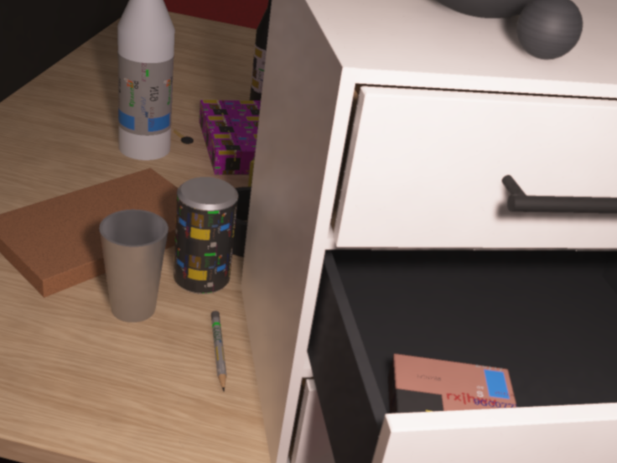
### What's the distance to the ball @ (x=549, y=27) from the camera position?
481 millimeters.

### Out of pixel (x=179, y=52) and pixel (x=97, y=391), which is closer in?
Pixel (x=97, y=391).

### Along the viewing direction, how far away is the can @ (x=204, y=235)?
803 millimeters.

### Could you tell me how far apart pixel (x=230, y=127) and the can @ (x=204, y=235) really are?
358 millimeters.

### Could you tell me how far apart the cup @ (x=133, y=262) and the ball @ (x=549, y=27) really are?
454 millimeters.

